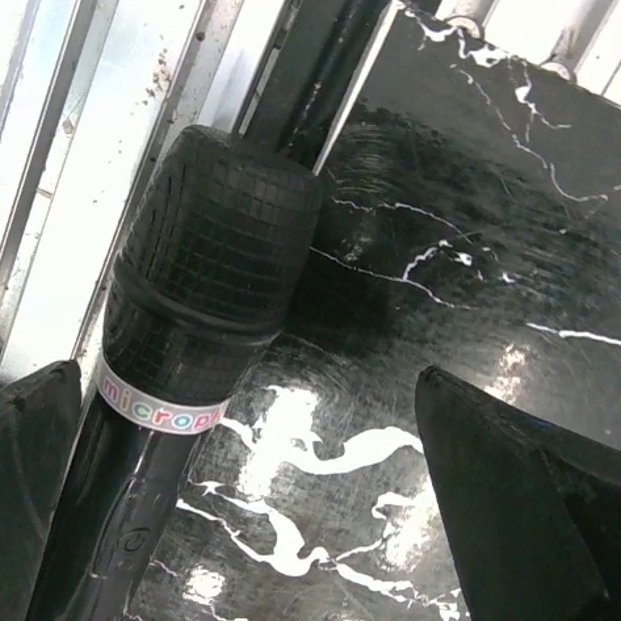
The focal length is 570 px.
**Question:** I need to know whether the black microphone at (213, 273) is less than 0.02 m from the hand's fingertips. Return a boolean.
**Answer:** false

